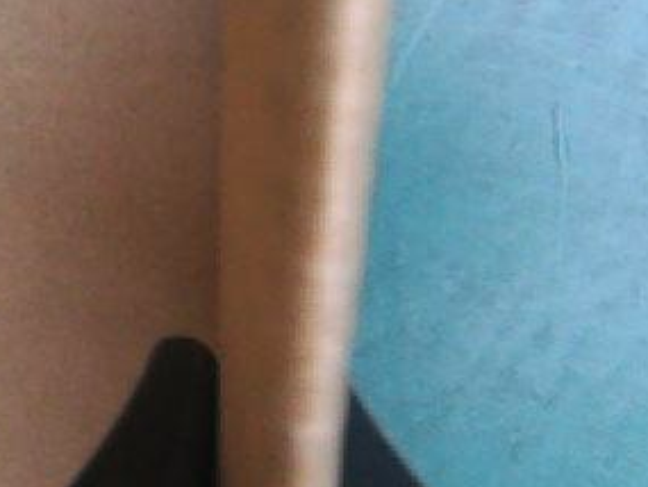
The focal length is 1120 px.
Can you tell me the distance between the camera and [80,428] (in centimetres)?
17.1

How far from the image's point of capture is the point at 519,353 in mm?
179

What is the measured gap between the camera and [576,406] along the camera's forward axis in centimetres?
18.2

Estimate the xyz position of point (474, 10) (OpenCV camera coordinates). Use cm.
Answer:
(2.2, -3.4, 16.2)

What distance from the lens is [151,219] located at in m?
0.16

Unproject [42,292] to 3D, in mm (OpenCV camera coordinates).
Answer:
(-41, 7, 164)

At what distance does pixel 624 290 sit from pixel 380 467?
0.304 ft

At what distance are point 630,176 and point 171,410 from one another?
0.10 m

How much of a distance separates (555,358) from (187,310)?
2.25 inches

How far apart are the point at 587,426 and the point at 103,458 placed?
10.7 cm

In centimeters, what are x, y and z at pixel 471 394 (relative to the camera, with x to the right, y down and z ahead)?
(2.2, 2.3, 18.0)

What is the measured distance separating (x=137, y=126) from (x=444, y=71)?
0.149ft

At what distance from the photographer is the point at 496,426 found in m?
0.18

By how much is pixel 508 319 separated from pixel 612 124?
0.110 feet

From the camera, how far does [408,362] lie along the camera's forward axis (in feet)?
0.58

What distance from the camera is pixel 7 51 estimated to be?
0.499ft

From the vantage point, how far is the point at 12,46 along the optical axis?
152mm

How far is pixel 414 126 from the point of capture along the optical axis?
0.547ft
